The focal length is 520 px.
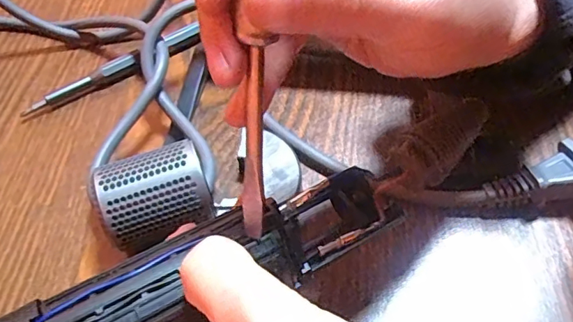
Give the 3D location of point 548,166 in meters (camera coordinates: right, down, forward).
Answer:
(0.116, 0.003, 0.230)

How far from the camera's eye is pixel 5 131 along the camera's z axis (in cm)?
28.9

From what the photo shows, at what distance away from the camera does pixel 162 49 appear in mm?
279

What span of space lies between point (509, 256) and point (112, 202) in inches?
6.56

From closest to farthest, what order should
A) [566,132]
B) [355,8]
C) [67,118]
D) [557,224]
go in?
[355,8], [557,224], [566,132], [67,118]

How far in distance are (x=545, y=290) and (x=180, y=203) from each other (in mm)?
153

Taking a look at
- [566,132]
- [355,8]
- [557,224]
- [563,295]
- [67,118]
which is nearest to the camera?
[355,8]

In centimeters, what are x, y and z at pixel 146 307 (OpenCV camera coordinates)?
(-4.0, 4.1, 14.6)

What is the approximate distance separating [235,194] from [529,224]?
0.135 metres

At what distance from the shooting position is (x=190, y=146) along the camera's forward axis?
0.762 feet

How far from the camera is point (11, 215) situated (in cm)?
25.2

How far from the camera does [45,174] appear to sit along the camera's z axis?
0.267 m

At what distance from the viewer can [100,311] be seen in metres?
0.143

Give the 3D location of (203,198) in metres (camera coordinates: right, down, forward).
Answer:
(-0.035, 0.016, 0.218)

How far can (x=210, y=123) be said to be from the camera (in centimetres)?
28.2

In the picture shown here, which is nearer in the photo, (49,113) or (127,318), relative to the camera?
(127,318)

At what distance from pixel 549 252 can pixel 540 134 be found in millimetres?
68

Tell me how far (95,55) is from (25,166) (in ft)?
0.299

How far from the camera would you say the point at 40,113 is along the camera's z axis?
293 millimetres

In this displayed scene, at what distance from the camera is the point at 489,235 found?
8.87 inches

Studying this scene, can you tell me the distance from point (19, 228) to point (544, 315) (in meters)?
0.234

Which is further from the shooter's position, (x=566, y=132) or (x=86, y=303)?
(x=566, y=132)

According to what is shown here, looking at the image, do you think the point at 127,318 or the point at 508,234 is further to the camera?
the point at 508,234
